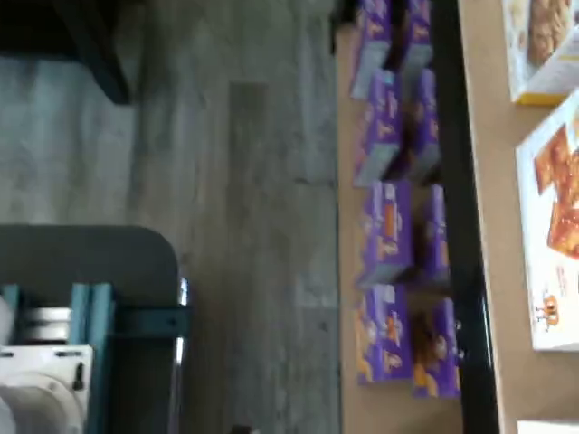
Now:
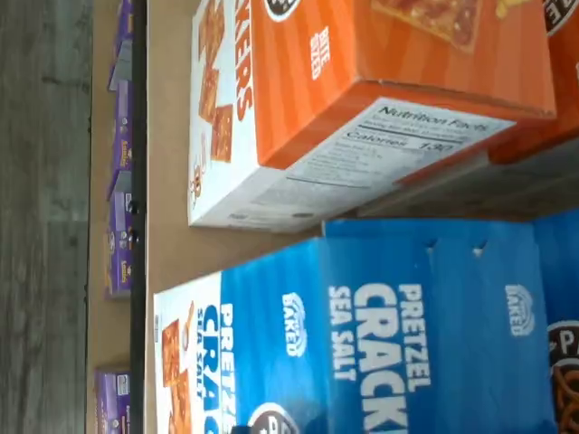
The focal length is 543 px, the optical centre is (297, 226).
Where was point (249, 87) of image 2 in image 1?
out of view
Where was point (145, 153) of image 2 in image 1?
[473, 275]
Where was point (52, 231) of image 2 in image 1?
[305, 316]
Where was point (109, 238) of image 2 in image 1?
[367, 326]
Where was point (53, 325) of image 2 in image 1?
[309, 405]
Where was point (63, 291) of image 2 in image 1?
[317, 373]
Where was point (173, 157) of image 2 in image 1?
[511, 282]
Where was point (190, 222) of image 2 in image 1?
[536, 347]
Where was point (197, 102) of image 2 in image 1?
[542, 234]
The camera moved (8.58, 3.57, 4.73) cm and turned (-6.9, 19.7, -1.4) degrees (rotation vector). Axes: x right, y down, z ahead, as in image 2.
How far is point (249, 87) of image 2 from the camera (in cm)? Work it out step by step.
Same point in image 1: out of view, so can't triangulate
Depth by eye ~ 22.5 cm
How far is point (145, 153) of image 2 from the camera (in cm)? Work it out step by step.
Same point in image 1: (473, 275)
Lens distortion: small
With the camera's turn undone = (473, 275) rotated by (6.9, -19.7, 1.4) degrees = (280, 210)
Parallax in x = 280 - 145 = 135 px
Pixels from centre = 280 - 297 = -17 px
Depth = (focal length * move right - pixels from centre * move ahead) / parallax = (543 * 8.58 - (-17) * 4.73) / 135 = (4658.94 - (-80.41)) / 135 = 4739.35 / 135 = 35.1 cm
